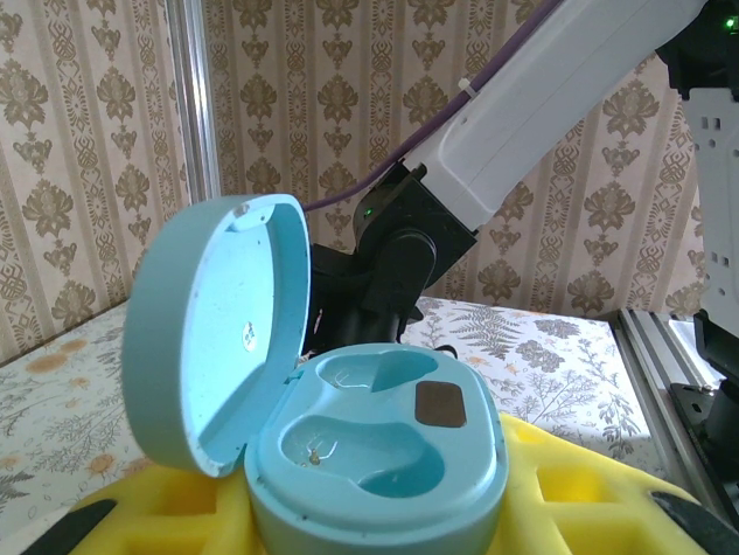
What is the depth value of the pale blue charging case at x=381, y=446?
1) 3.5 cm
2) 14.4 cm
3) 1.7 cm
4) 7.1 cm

4

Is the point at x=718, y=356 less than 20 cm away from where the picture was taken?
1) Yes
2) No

2

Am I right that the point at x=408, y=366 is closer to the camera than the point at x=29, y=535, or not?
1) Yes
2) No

1

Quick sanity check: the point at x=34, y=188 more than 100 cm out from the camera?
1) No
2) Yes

1

